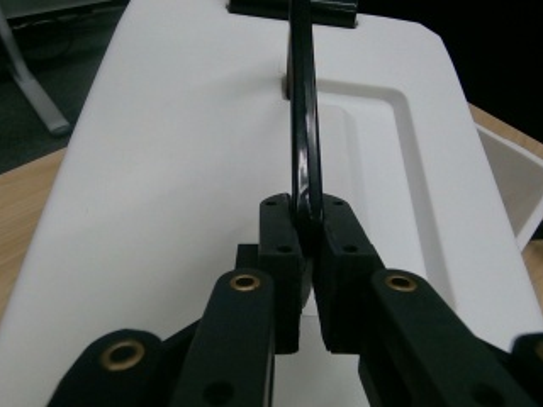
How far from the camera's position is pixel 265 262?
3.01 inches

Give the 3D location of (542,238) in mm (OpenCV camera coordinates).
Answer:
(292, 38, 399)

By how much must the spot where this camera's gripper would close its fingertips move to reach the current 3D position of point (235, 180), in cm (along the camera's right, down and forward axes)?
(-2.4, -1.8, 4.9)

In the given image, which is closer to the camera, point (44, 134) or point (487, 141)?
point (487, 141)

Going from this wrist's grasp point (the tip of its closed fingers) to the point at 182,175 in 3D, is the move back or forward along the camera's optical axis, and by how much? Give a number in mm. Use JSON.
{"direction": "forward", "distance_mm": 45}

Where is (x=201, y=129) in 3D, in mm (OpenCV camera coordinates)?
(-33, -35, 174)

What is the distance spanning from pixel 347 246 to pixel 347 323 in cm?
1.6

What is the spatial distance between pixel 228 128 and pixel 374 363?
0.131 m

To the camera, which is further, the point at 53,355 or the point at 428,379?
the point at 53,355

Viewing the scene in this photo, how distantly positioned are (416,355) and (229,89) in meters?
0.164

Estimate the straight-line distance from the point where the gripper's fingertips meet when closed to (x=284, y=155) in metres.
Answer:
0.068

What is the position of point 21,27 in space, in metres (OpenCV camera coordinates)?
(-1.153, -0.809, 1.663)

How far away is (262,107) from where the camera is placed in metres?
0.188

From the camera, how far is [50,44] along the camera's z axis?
1.615 meters

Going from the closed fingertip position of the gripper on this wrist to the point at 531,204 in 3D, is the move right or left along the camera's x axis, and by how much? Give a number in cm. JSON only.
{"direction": "right", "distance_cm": 19.0}

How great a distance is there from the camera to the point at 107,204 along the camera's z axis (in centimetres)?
13.7

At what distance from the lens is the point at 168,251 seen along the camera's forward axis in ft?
0.421

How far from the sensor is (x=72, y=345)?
9.6 cm

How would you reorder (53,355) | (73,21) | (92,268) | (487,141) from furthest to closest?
(73,21) > (487,141) > (92,268) > (53,355)

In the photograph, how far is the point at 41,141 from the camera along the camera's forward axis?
1.247 m

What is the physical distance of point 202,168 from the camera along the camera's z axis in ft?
0.534

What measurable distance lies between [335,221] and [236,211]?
67mm

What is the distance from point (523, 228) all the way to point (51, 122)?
4.627 ft

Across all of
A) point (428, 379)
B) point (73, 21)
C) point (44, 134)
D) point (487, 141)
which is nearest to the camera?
point (428, 379)

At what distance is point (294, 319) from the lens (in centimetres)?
7.8

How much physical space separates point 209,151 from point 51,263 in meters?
0.081

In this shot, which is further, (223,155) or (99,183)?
(223,155)
